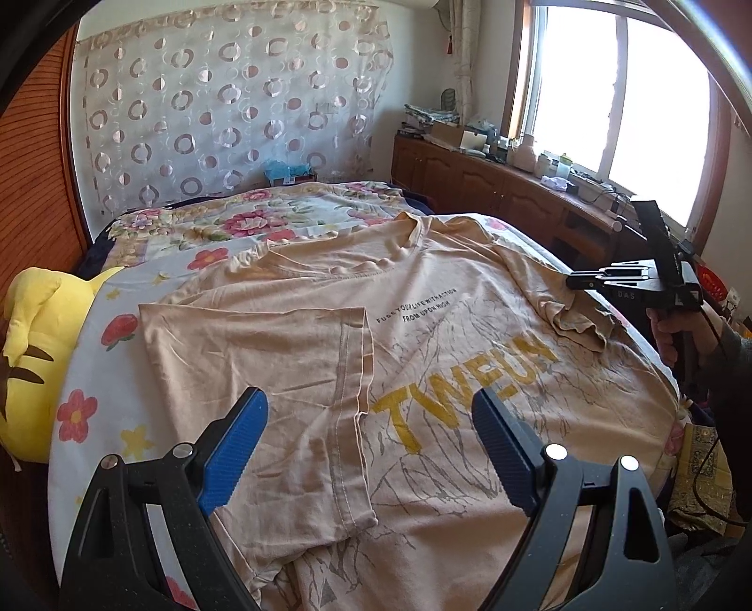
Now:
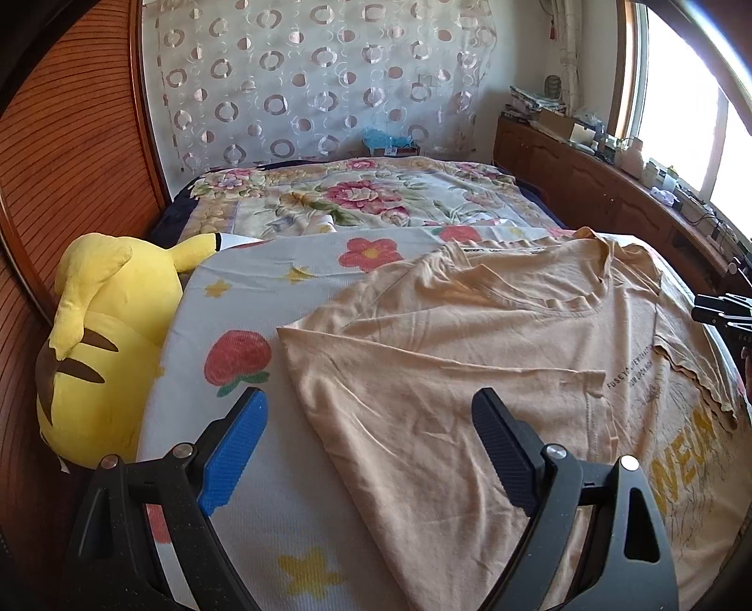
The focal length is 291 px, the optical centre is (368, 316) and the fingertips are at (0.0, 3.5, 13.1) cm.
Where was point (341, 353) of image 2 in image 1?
[169, 314]
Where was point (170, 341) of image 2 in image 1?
[83, 330]
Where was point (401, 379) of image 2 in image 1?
[201, 324]
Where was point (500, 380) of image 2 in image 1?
[266, 320]
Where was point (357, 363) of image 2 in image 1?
[177, 318]
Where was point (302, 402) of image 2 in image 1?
[145, 342]
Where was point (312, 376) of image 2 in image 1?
[151, 327]
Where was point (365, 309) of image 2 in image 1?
[192, 291]
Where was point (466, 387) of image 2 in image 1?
[239, 325]
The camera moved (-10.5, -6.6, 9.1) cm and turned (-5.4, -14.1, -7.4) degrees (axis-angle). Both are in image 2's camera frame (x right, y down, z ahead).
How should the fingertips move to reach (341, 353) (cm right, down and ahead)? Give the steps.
Same point in image 1: (169, 314)
Lens distortion: too large to triangulate
Depth by eye ≈ 16.7 cm
Right of the camera = (x − centre x) × depth / focal length = (341 − 368) × 16.7 / 291 = -1.5 cm
Down from the camera = (y − centre y) × depth / focal length = (353 − 316) × 16.7 / 291 = 2.1 cm
Offset = (right, down, depth) − fingertips = (-1.5, 2.1, 16.7) − (0.0, 3.5, 13.1) = (-1.5, -1.4, 3.6) cm
Would closing now pinch that exact spot? no
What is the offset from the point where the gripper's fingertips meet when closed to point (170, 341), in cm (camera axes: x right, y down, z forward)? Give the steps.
Same point in image 1: (83, 330)
Lens distortion: too large to triangulate
Depth by eye ≈ 18.1 cm
Right of the camera ≈ -14.9 cm
Down from the camera ≈ 1.9 cm
Offset = (right, down, depth) − fingertips = (-14.9, 1.9, 18.1) − (0.0, 3.5, 13.1) = (-14.9, -1.6, 5.0) cm
Would closing now pinch that exact spot? no
